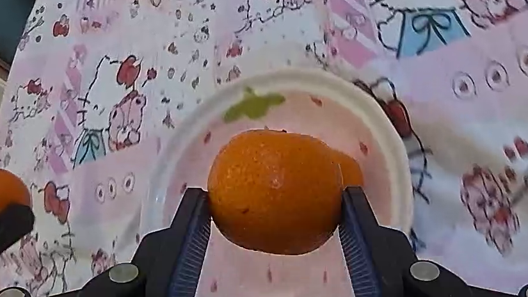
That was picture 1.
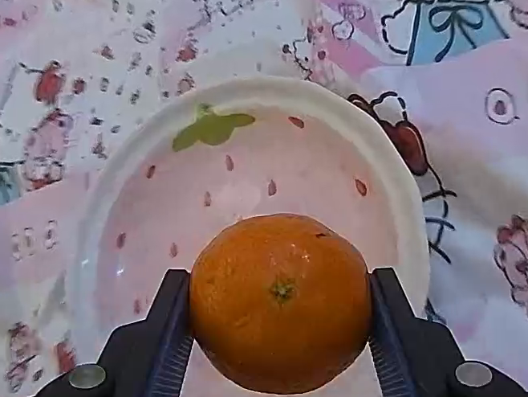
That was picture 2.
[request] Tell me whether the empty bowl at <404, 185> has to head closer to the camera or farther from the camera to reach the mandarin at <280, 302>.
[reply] Closer
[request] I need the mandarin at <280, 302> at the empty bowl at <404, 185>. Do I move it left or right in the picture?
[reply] Right
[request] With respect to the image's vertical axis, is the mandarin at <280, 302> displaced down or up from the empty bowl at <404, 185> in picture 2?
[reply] Down
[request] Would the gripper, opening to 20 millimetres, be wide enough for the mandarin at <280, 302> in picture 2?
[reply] No
